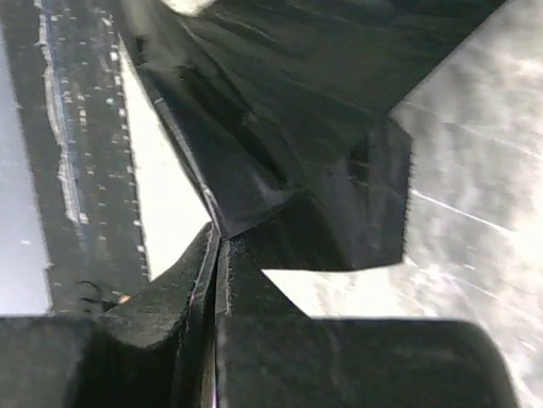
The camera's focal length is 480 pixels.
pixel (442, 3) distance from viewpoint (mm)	219
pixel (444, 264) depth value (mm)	259
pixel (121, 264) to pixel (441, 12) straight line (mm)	288
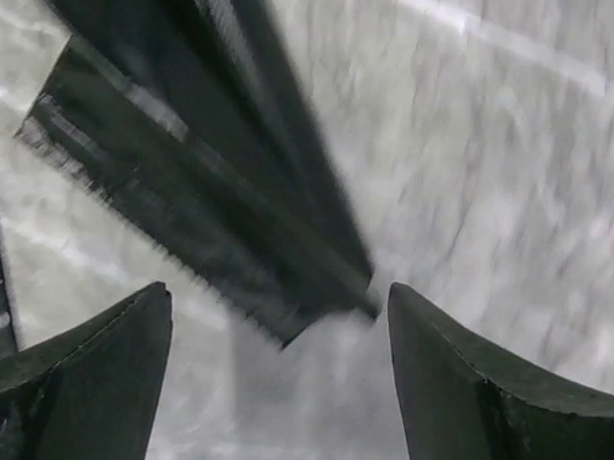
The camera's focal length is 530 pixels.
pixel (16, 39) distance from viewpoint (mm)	165
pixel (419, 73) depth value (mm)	155
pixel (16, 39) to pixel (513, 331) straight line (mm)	189
